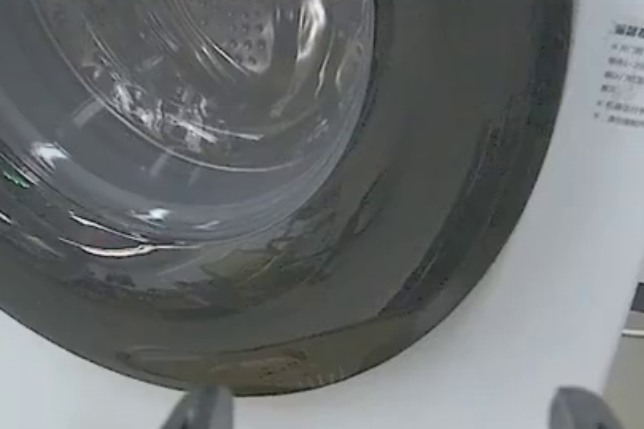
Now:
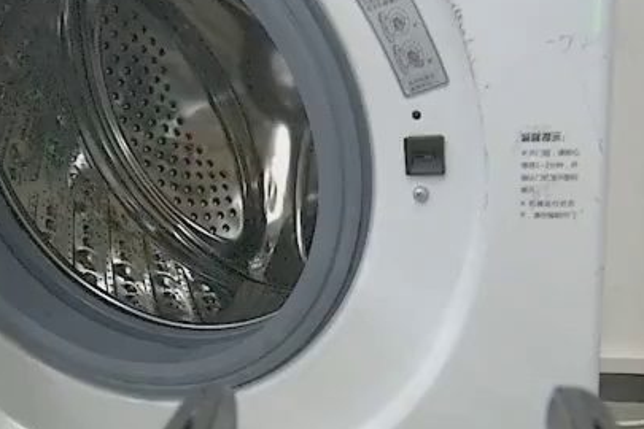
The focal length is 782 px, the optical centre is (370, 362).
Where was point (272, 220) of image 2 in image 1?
[302, 58]
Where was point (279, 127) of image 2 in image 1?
out of view
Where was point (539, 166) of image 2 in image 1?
[628, 64]
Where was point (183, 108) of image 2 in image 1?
out of view
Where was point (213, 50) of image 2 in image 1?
out of view
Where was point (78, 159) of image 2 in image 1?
out of view
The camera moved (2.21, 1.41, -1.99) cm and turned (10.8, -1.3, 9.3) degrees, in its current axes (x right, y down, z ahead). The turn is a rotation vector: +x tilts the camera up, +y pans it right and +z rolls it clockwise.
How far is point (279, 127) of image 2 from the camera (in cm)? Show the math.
Match in image 1: out of view, so can't triangulate
Estimated depth ≈ 82.1 cm
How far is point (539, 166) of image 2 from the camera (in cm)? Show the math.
Match in image 1: (628, 64)
Lens distortion: small
With the camera's turn undone = (628, 64) rotated by (-10.8, 1.3, -9.3) degrees = (595, 185)
Parallax in x = 595 − 539 = 56 px
Pixels from centre = 595 − 370 = 225 px
Depth = (focal length × move right − pixels from centre × move ahead) ÷ parallax = (782 × 2.21 − 225 × (-1.99)) ÷ 56 = (1728.22 − (-447.75)) ÷ 56 = 2175.97 ÷ 56 = 38.9 cm
